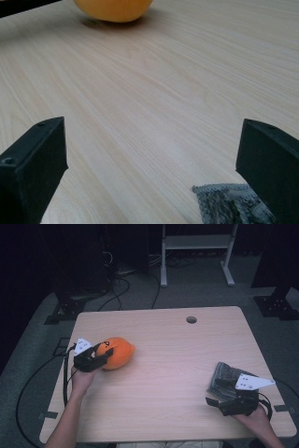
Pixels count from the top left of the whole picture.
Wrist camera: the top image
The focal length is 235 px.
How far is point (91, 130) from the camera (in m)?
0.227
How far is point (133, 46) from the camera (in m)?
0.349
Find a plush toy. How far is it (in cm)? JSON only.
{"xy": [113, 0], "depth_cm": 36.9}
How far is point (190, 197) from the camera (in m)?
0.168
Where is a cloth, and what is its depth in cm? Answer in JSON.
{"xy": [228, 210], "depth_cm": 13.6}
